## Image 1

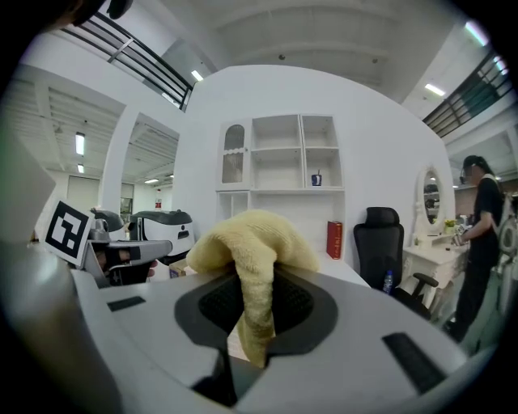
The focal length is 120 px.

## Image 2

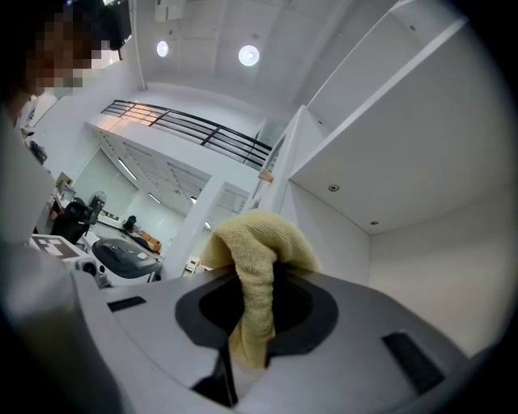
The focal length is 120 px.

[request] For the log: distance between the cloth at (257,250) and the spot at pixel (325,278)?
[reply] 4.8cm.
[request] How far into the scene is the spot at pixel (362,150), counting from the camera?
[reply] 9.4cm.
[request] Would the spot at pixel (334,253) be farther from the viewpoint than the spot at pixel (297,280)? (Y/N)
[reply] Y.
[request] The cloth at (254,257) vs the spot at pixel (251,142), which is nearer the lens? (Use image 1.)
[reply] The cloth at (254,257).
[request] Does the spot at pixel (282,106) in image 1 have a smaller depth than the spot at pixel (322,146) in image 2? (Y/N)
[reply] N.
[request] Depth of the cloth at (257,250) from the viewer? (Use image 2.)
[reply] 7.9cm.
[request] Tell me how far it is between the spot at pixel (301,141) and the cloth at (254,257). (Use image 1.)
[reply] 97.0cm.
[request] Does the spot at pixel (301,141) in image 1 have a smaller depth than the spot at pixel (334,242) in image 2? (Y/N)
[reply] N.
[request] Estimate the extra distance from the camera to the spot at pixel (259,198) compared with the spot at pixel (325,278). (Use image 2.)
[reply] 16.8cm.
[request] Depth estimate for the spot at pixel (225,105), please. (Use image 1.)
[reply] 132.9cm.
